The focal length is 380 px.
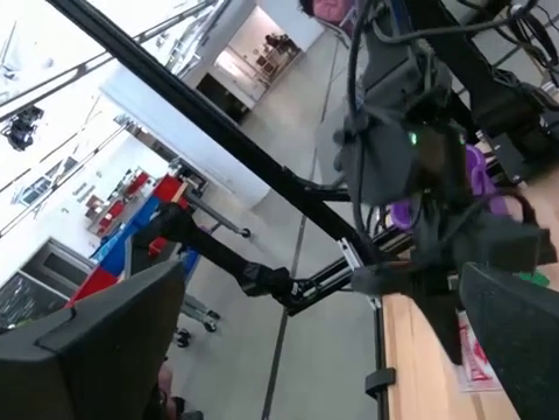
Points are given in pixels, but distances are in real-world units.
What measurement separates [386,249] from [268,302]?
2412 mm

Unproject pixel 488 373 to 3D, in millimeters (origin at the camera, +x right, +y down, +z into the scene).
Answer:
(268, 210, 475)

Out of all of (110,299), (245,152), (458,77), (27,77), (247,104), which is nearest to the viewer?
(110,299)

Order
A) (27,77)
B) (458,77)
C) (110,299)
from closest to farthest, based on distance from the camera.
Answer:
1. (110,299)
2. (458,77)
3. (27,77)

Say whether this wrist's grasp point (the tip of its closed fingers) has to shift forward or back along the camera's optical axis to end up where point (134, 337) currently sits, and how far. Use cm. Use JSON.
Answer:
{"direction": "back", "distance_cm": 2.8}

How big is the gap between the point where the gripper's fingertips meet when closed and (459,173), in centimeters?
26.3

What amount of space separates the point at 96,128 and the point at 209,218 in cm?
179.9

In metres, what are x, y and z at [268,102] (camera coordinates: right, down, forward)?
(-0.158, -1.581, 5.595)

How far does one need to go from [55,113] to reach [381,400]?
17.030 feet

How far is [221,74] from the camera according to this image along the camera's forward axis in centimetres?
536.2

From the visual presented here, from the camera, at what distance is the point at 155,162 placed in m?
5.07

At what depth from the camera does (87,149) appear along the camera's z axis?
4.83 metres

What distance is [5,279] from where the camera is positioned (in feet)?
15.10

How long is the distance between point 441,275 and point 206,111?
1.581ft

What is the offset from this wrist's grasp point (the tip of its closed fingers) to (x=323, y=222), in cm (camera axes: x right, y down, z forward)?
(7.3, 0.5, 63.9)

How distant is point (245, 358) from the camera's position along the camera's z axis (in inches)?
109.69

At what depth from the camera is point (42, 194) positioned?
15.352ft

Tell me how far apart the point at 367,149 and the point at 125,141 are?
515.5cm

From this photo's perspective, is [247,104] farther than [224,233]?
Yes

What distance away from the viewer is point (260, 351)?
2.68 m

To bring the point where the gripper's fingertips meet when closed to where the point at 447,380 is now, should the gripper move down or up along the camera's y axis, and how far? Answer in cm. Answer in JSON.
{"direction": "down", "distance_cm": 21.6}

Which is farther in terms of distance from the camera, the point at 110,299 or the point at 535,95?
the point at 535,95

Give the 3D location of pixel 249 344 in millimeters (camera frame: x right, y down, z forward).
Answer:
(-222, 1016, 2867)

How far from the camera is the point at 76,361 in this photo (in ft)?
0.21

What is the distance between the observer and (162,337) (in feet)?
0.31

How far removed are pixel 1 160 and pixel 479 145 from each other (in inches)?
206.34

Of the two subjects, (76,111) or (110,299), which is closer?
(110,299)
